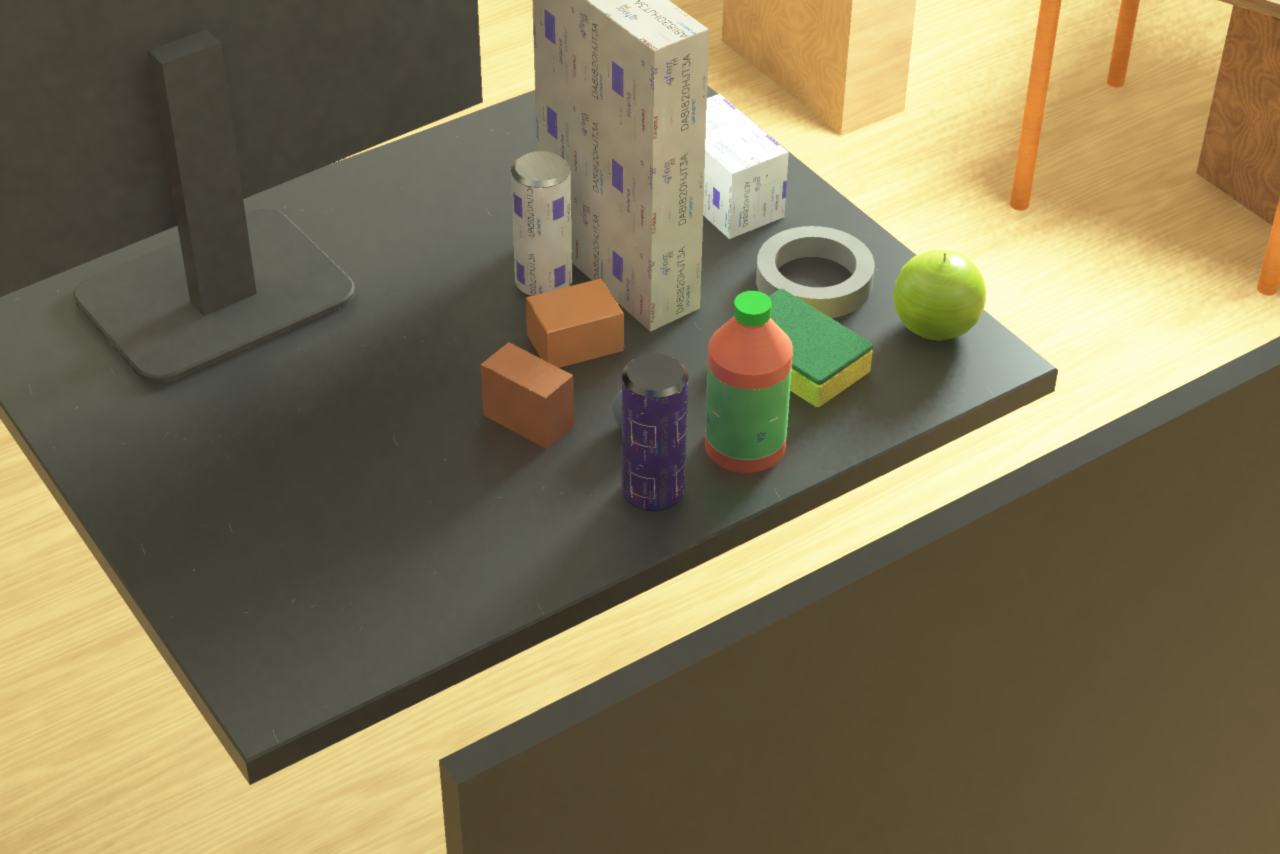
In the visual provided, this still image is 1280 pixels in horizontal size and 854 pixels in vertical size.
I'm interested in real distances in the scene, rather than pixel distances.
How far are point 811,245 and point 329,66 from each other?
1.566 ft

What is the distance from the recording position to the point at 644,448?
1.773 m

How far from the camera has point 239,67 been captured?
6.208 feet

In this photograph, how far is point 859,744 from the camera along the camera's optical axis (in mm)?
1387

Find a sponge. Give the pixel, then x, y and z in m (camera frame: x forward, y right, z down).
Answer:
[819,349], at (1.928, 0.158, -0.068)

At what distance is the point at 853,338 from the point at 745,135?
26.4 centimetres

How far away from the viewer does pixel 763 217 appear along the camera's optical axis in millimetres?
2105

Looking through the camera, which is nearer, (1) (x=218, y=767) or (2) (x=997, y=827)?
(2) (x=997, y=827)

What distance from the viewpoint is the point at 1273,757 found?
1.806 meters

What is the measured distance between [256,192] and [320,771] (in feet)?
2.518

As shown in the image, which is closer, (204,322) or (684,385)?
(684,385)

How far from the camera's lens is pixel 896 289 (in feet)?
6.456

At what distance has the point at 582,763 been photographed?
121.7 centimetres

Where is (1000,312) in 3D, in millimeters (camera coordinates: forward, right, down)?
(3068, 504, -160)

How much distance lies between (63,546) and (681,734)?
5.367 ft

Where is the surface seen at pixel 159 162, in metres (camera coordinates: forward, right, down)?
(1.896, -0.415, -0.229)

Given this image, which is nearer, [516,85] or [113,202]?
[113,202]

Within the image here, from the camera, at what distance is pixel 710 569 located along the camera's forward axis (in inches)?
106.21
